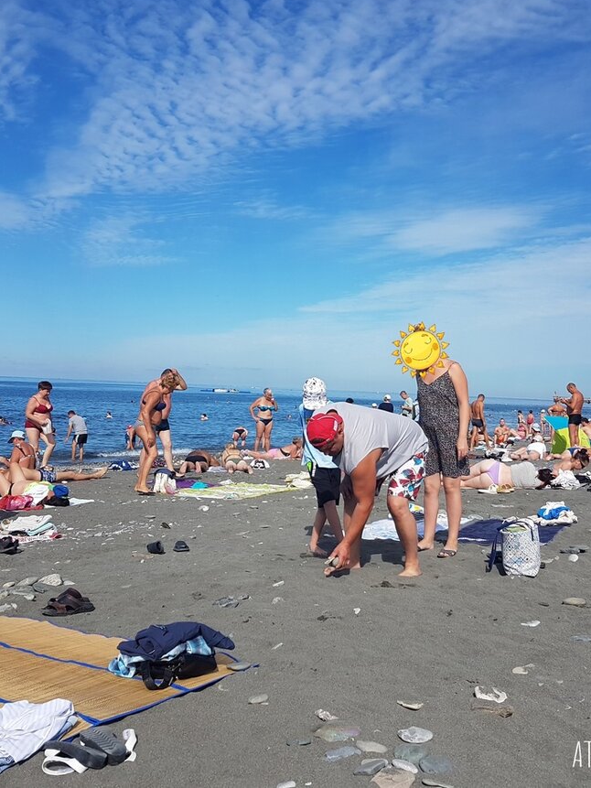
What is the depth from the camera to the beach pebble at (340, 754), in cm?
306.6
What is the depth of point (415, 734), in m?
3.217
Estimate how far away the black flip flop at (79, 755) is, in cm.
293.4
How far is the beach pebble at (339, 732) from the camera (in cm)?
323.4
